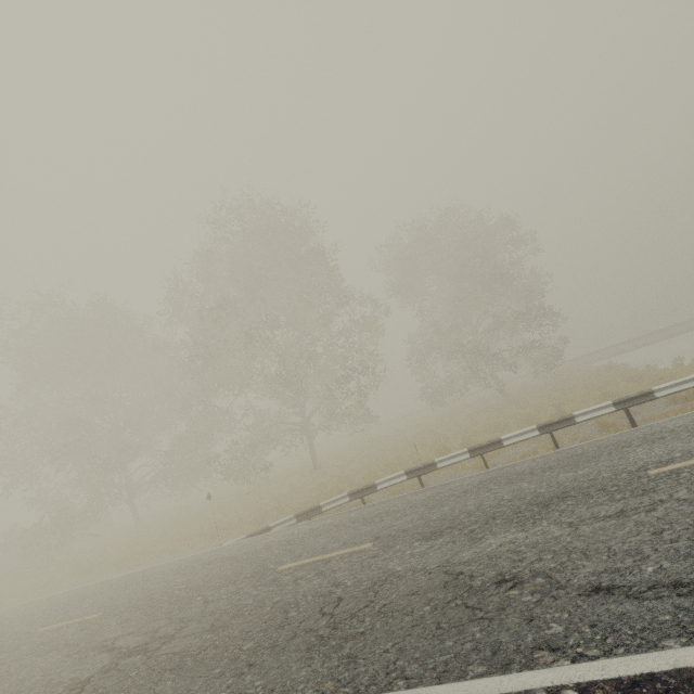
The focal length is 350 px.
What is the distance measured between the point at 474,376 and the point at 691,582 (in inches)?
895

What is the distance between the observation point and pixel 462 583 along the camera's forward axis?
187 inches

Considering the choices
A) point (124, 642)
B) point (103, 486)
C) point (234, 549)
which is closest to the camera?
point (124, 642)

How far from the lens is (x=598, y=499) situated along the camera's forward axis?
569 centimetres

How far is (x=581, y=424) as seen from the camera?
12.1 metres

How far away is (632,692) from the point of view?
109 inches

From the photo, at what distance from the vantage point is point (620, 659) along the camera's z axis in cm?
300

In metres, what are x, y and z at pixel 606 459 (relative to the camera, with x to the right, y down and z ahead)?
(5.48, 2.37, 7.32)

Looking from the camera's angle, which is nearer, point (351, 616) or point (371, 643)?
point (371, 643)

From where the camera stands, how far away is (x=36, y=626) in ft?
31.7

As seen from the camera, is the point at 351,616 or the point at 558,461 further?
the point at 558,461

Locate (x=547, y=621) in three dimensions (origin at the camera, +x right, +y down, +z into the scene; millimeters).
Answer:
(2099, 2884, 3641)

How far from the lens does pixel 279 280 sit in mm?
23953

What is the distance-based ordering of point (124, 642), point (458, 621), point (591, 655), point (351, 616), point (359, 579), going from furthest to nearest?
point (124, 642), point (359, 579), point (351, 616), point (458, 621), point (591, 655)

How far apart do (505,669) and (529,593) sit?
1.07 m

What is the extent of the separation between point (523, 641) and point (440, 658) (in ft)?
2.84

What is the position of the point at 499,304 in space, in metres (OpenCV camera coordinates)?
(11.42, -3.21, 26.02)

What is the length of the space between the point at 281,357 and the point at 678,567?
18.5 metres

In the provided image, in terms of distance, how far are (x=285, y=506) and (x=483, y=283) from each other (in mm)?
20407

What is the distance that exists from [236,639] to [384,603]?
8.01 ft

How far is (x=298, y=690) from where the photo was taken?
394 centimetres

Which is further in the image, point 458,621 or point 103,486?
point 103,486
